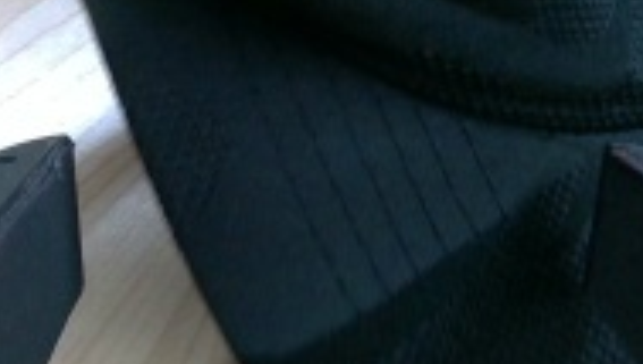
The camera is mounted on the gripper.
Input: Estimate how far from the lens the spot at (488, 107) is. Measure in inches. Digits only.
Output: 5.1
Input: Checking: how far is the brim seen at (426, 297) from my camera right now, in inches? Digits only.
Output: 5.1
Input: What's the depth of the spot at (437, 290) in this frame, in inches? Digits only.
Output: 5.1
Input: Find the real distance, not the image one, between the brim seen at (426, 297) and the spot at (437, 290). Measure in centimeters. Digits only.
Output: 0.2
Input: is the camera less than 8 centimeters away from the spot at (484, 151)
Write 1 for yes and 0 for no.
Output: 0
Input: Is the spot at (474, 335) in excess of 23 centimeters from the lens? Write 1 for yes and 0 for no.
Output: 0
